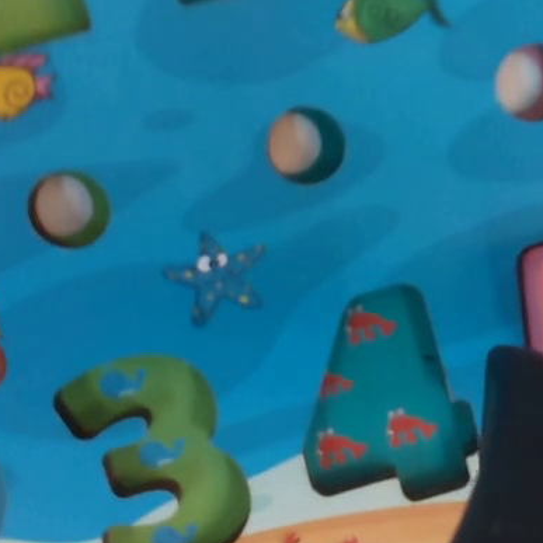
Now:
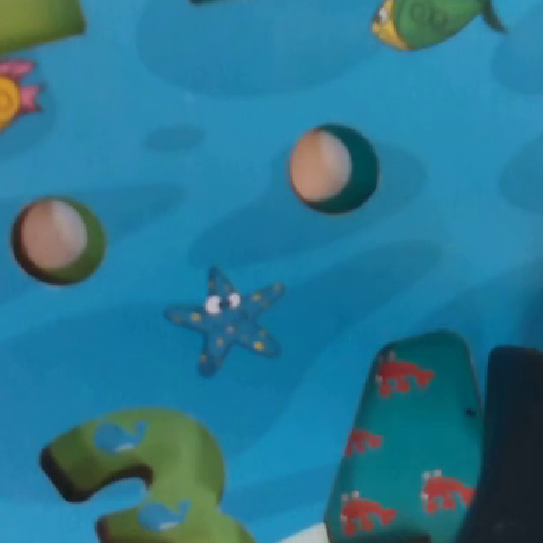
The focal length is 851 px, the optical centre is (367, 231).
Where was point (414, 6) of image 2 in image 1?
[371, 5]
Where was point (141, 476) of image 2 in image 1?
[142, 415]
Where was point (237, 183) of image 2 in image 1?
[223, 158]
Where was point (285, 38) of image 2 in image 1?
[262, 33]
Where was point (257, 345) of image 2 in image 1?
[242, 299]
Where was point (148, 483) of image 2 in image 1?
[148, 422]
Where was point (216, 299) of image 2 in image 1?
[207, 259]
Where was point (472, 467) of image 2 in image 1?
[430, 405]
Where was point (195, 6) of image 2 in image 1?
[185, 6]
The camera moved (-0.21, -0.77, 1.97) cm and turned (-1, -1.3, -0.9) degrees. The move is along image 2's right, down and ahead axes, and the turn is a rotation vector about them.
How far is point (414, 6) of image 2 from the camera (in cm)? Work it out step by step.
In image 1: (371, 5)
Lens distortion: small
Corrected for the turn = (371, 5) rotated by (1, 1.3, 0.9) degrees = (394, -11)
Parallax in x = 394 − 414 = -20 px
Pixels from centre = 394 − 367 = 27 px
Depth = (focal length × move right − pixels from centre × move ahead) / parallax = (851 × (-0.21) − 27 × 1.97) / (-20) = (-178.71 − 53.19) / (-20) = -231.9 / (-20) = 11.6 cm
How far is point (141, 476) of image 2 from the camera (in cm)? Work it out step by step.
In image 1: (142, 415)
Lens distortion: small
Corrected for the turn = (142, 415) rotated by (1, 1.3, 0.9) degrees = (161, 395)
Parallax in y = 395 − 476 = -81 px
Pixels from centre = 395 − 231 = 164 px
Depth = (focal length × move down − pixels from centre × move ahead) / parallax = (851 × (-0.77) − 164 × 1.97) / (-81) = (-655.27 − 323.08) / (-81) = -978.35 / (-81) = 12.1 cm
